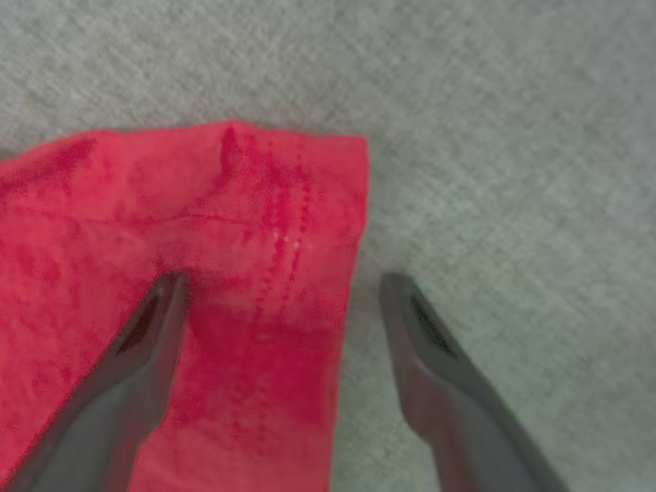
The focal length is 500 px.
Looking at this photo, what's the depth of pixel (538,288)? Roughly is fine.
Answer: 0.11 metres
Going by depth from the camera, is pixel (110,364) the nearer one relative to pixel (268,469)? Yes or no?
Answer: yes
Estimate how far from the lens pixel (579,96) is. Roughly is fine.
Answer: 0.10 metres
Tell me how far into the scene pixel (300,161) sits, measured from the camera. Roughly is fine.
Answer: 0.09 metres
